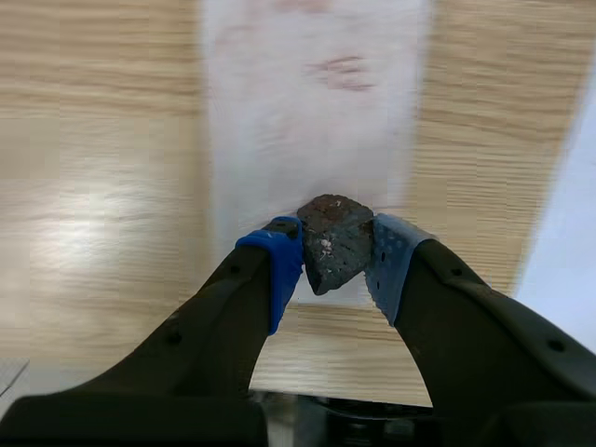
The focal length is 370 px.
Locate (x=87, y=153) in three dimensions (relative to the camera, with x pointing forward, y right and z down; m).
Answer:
(0.125, -0.074, -0.027)

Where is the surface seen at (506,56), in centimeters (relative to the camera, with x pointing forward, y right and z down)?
(10.5, 5.9, -5.0)

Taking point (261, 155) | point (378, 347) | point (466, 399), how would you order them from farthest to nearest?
point (378, 347)
point (261, 155)
point (466, 399)

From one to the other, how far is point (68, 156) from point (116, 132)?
0.02m

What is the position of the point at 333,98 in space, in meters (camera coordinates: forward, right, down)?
(0.102, 0.009, -0.037)

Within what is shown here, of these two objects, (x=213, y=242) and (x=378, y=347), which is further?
(x=378, y=347)

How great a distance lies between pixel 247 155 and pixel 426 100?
57 millimetres

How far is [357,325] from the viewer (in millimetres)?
147

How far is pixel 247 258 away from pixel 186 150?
4.5 cm

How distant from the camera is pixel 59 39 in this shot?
0.366 feet

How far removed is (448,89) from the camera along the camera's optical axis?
0.358 feet

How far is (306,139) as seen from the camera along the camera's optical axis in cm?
10.9

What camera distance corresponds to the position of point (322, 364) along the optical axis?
15.8cm

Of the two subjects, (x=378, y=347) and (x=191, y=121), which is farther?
(x=378, y=347)

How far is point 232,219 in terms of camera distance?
0.12 metres

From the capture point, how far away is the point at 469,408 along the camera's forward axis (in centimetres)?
8.9

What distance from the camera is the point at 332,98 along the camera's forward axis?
102mm

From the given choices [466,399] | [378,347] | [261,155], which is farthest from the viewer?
[378,347]

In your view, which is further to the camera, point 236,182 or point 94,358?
point 94,358

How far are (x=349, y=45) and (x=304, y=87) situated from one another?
0.63 inches

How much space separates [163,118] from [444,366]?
0.11 m

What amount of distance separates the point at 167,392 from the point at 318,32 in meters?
0.09

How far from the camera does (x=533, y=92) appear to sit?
10.8 centimetres
